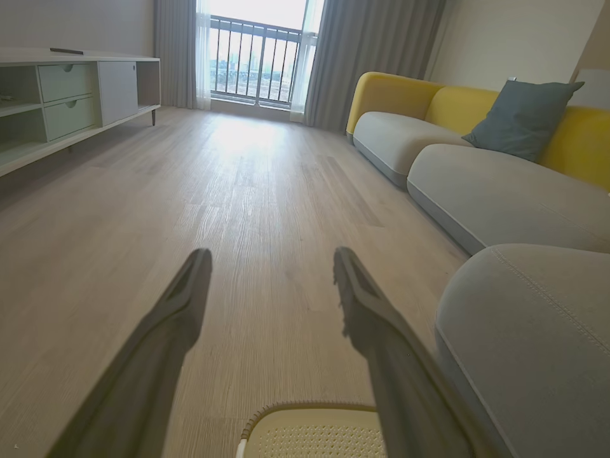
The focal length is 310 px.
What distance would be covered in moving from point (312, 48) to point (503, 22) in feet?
5.720

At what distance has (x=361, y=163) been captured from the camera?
7.915ft

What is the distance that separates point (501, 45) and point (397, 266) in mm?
2324

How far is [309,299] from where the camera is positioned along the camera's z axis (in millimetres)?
921

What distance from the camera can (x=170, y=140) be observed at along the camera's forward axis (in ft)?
6.939

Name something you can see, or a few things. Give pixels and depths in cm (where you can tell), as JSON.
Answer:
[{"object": "grey-blue cushion", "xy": [521, 117], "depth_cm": 165.7}, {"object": "balcony door", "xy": [258, 58], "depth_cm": 334.5}, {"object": "low TV cabinet", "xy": [4, 115]}]

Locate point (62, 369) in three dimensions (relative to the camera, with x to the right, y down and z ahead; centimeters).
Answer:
(-48.7, 28.4, 58.6)

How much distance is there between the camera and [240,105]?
11.224 feet

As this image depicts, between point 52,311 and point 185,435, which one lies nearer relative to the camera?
point 185,435

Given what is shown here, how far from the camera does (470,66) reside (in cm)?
276.6

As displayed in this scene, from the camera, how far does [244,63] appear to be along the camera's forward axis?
3362 millimetres

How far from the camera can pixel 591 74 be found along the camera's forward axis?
1.704m

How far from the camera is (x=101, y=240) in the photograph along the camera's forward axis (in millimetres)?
975

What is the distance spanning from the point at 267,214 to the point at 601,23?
2.175 metres

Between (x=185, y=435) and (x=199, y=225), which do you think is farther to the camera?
(x=199, y=225)

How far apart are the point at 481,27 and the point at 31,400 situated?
3557mm

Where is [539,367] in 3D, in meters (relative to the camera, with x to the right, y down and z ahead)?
(0.355, 0.210, 0.494)

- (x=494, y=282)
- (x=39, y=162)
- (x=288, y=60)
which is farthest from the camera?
(x=288, y=60)
